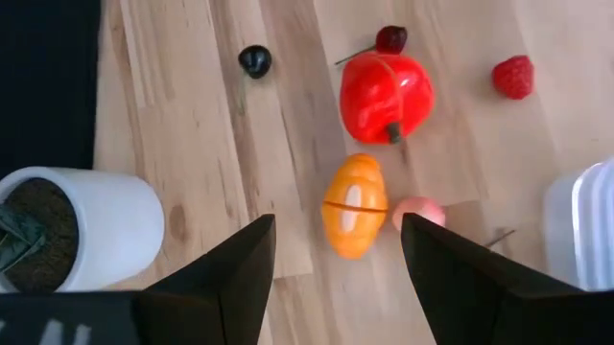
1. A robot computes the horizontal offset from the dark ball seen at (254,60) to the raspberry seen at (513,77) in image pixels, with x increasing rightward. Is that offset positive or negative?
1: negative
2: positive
2
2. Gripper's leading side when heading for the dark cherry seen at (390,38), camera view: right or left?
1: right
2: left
1
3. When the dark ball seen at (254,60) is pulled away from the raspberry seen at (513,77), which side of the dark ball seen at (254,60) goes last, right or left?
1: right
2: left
1
